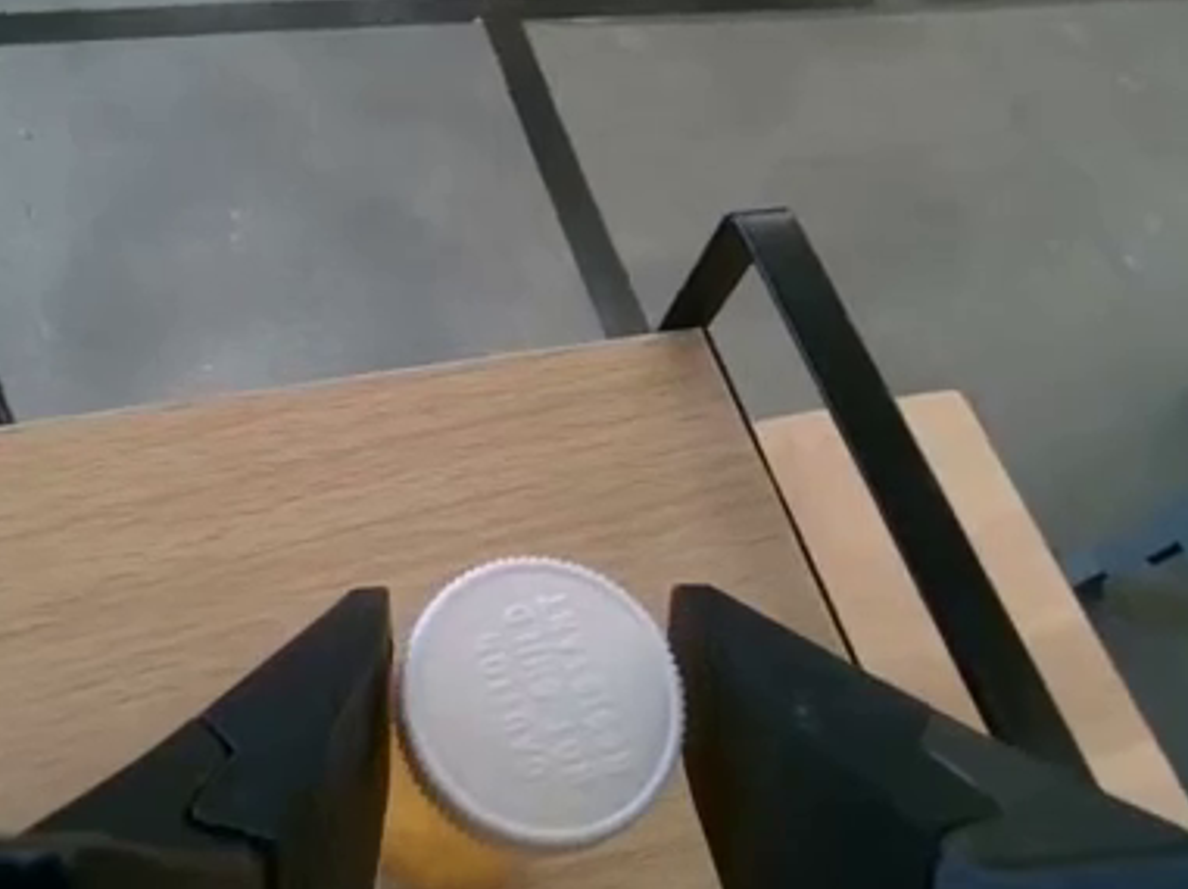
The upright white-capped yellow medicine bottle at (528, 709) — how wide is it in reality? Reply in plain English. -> The span of the upright white-capped yellow medicine bottle at (528, 709) from edge to edge is 1.0 inches.
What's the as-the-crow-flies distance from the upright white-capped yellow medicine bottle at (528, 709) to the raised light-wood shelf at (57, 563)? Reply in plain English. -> Going straight from the upright white-capped yellow medicine bottle at (528, 709) to the raised light-wood shelf at (57, 563) covers 3.5 inches.
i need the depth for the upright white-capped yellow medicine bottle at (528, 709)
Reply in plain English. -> Along the camera's viewing axis, the upright white-capped yellow medicine bottle at (528, 709) is 3.6 inches out.
